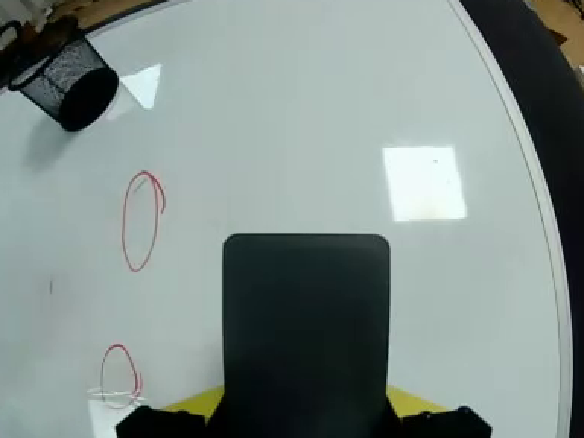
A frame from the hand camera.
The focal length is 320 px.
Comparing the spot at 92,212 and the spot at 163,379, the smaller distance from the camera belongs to the spot at 163,379.
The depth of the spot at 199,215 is 23.3 cm.
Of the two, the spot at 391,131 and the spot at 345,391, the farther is the spot at 391,131.
